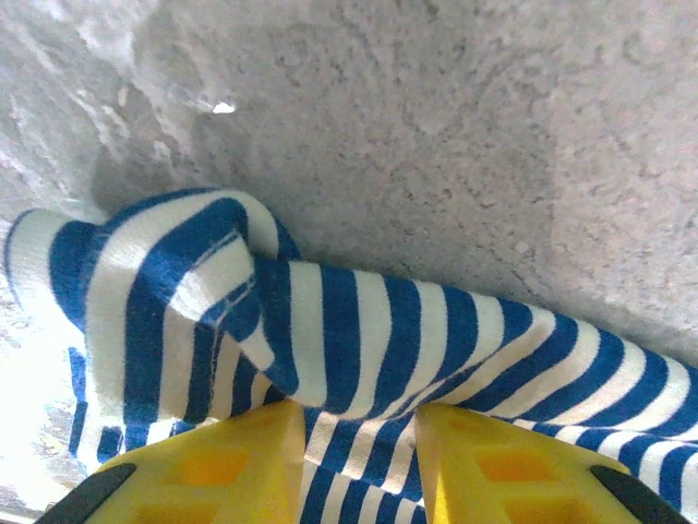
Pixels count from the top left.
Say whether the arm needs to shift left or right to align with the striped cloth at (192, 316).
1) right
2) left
2
